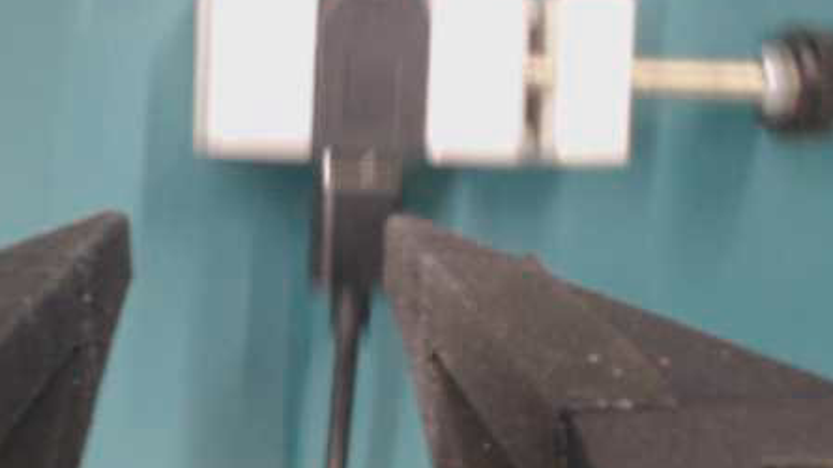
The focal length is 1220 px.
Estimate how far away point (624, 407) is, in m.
0.084
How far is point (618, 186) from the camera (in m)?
0.208
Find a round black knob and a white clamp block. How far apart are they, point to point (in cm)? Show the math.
Round black knob: at (820, 58), depth ≈ 19.2 cm
White clamp block: at (588, 14), depth ≈ 17.8 cm
Gap across the image ≈ 4.1 cm
Depth gap = 19.2 - 17.8 = 1.4 cm
Straight-line distance = sqrt(gap across the image^2 + depth gap^2) = sqrt(4.1^2 + 1.4^2) = 4.3 cm
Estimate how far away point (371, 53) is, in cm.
16.9
